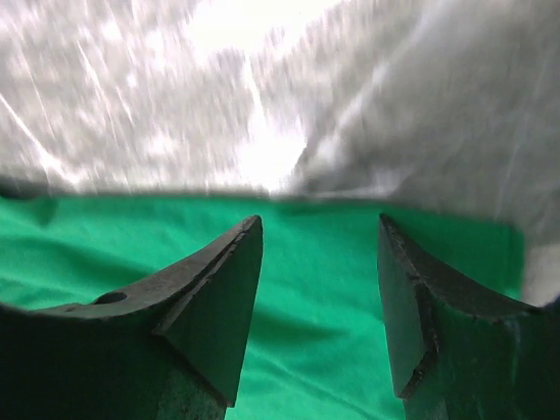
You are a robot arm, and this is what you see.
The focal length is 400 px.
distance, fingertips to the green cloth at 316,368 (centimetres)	9.5
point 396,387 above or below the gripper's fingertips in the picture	below
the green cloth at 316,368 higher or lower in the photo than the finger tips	lower
